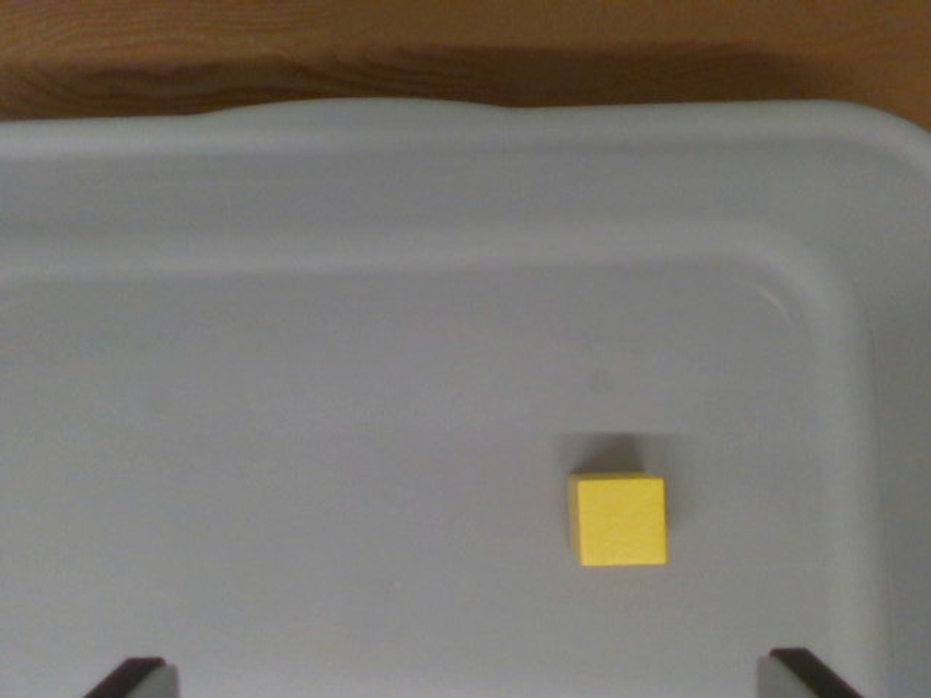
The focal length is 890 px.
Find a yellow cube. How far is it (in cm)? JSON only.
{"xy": [620, 519], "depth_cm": 44.5}
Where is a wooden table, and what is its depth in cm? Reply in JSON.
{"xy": [290, 51], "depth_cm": 50.1}
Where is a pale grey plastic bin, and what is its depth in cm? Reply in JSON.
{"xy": [435, 191], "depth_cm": 49.0}
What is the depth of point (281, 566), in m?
0.486
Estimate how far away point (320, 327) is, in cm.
49.2
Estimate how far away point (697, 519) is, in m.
0.492
